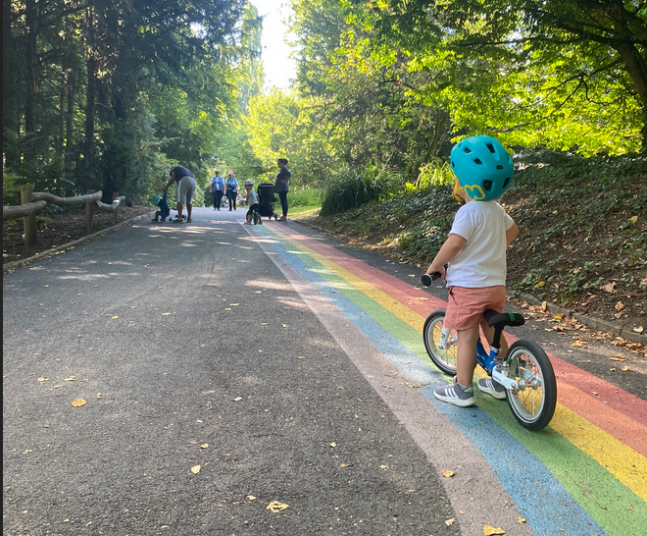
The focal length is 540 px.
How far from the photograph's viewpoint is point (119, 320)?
5906mm

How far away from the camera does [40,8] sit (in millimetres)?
15320

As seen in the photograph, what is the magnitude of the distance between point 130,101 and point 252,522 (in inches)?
819

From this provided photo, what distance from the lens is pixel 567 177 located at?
11570mm

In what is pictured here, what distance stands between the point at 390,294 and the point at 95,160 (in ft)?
48.1

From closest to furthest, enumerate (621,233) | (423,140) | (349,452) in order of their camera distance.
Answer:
(349,452) < (621,233) < (423,140)

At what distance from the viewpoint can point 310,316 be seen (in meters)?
6.28

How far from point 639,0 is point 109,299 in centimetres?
1102

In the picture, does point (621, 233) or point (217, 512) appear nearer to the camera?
point (217, 512)

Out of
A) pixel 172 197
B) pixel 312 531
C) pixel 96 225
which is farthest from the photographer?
pixel 172 197

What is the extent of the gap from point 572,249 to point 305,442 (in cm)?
650

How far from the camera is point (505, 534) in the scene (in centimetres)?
247

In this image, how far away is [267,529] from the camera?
2484mm

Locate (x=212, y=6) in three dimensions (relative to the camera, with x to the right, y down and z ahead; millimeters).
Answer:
(-3890, -9135, 18922)

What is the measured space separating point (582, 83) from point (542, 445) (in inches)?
457

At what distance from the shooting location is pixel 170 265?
9.57 metres

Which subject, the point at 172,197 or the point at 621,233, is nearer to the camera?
the point at 621,233

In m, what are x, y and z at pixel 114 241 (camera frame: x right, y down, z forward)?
(-4.88, -0.63, 12.62)

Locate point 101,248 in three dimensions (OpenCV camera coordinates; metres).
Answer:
(-4.65, -0.40, 11.34)

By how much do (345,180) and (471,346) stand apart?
52.9ft

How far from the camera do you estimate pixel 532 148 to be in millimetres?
15062

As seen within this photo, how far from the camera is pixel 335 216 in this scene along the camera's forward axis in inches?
754

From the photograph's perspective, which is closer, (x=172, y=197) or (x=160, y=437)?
(x=160, y=437)
